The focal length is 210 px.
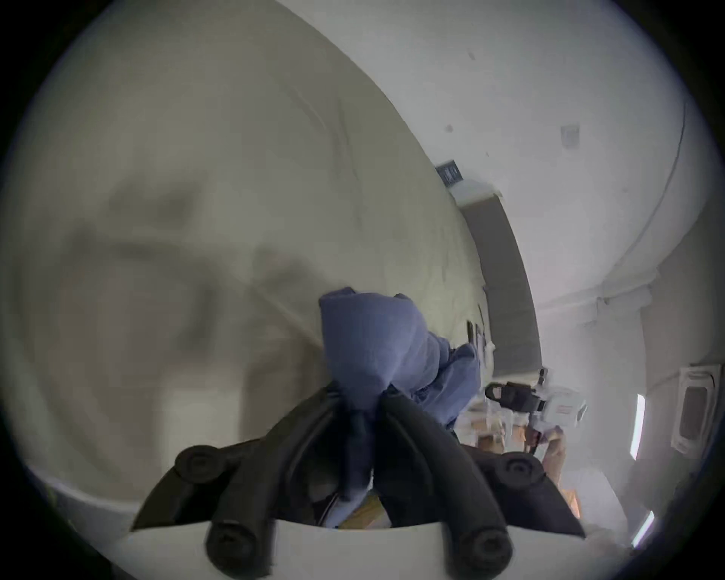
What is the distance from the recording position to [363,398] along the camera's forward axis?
0.083m

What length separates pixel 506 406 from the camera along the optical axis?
0.316m

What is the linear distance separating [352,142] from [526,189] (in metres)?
1.585

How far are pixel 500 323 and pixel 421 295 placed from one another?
0.905 m

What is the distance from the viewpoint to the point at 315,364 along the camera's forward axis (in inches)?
6.75

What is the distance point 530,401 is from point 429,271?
0.347 m

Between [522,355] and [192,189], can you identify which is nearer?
[192,189]

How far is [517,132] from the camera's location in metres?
0.777

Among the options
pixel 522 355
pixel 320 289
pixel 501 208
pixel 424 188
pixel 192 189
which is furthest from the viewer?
pixel 501 208

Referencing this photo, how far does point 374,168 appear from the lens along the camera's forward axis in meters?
0.338

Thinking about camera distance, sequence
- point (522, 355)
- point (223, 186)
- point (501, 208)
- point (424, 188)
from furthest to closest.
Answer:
point (501, 208)
point (522, 355)
point (424, 188)
point (223, 186)

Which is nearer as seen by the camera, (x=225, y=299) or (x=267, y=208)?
(x=225, y=299)

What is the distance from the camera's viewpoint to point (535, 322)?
0.891 metres

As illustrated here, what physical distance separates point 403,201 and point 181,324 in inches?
16.91

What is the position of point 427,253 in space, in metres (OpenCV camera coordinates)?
(0.146, -0.084, 0.466)

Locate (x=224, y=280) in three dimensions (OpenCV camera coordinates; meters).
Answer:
(-0.091, -0.007, 0.122)

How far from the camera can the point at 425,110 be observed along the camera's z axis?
0.782 metres

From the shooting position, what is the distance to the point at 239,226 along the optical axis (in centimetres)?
13.5

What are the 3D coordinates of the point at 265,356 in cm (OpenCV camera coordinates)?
(-6.8, 4.6, 13.7)

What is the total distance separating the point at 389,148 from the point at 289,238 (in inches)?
16.22

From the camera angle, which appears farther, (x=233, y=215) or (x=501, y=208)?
(x=501, y=208)

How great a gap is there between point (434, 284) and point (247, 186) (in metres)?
0.417

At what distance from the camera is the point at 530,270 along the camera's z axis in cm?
218.8
